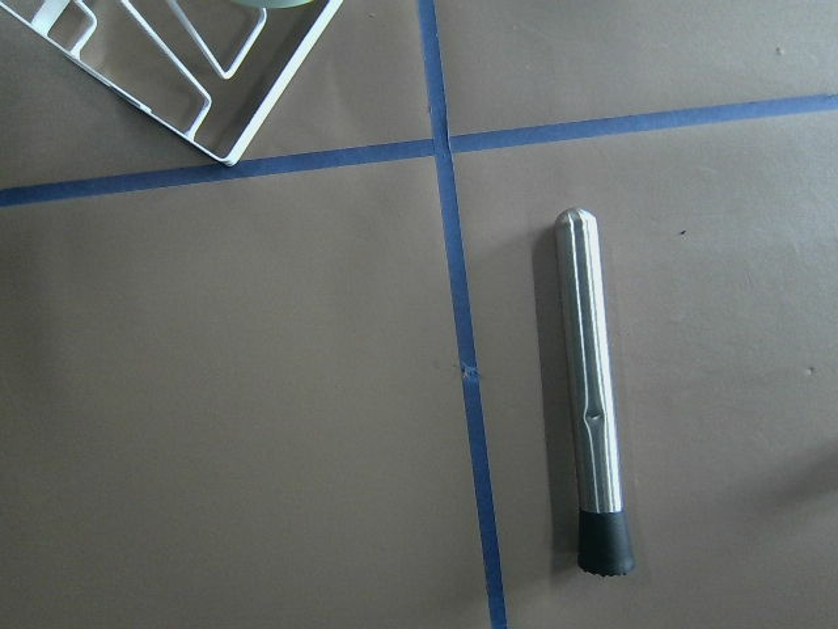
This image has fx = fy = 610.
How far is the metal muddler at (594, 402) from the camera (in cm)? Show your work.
Real size ≈ 20.8 cm
Edges: (581, 209), (607, 574)
Size in pixels = √((607 - 581)² + (574 - 209)²) = 366 px
Distance from the camera = focal length × real size / size in pixels = 610 × 20.8 / 366 = 34.7 cm
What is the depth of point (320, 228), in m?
0.354
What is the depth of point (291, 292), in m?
0.355
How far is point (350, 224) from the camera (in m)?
0.355
